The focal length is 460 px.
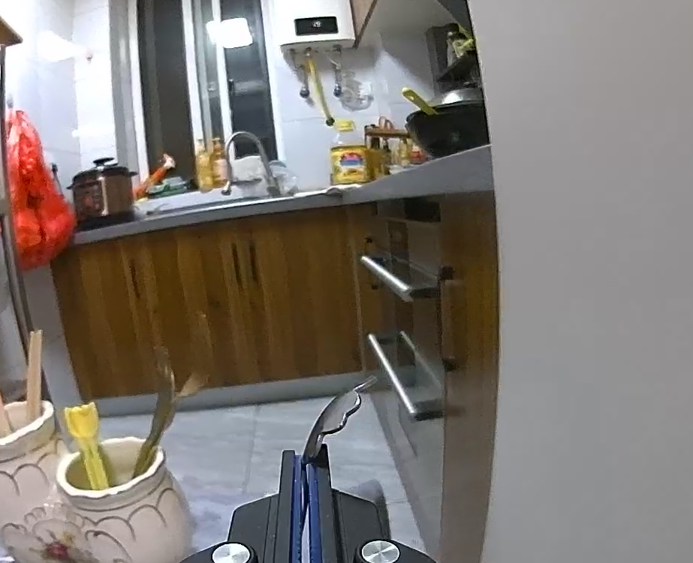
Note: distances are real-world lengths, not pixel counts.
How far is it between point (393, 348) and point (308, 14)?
165.9 centimetres

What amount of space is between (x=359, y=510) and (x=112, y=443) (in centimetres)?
28.6

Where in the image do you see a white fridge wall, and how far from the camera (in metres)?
(682,305), 0.104 metres

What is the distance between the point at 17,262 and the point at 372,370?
3.934 feet

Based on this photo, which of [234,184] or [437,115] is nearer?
[437,115]

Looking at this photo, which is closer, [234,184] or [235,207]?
[235,207]

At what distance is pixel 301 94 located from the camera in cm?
213.3

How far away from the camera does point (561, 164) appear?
0.15 m

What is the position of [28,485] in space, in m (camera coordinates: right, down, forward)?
(-0.214, 0.131, 0.235)

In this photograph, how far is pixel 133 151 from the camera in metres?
2.17

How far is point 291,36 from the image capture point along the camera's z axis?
1.92 m

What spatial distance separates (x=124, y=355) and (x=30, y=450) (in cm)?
158.2

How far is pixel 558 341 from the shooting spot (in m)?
0.17

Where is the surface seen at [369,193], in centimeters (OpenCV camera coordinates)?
(5.5, -20.6, 106.6)

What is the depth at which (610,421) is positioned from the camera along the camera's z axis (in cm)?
13.6

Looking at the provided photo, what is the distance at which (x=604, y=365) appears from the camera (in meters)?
0.14

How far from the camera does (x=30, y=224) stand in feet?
4.26

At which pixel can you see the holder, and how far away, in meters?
(81, 516), 0.233 meters

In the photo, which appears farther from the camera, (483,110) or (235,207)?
(235,207)

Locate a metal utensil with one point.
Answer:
(340, 407)
